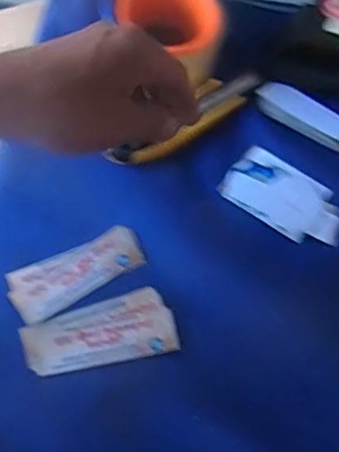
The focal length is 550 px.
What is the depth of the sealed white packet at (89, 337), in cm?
39.9
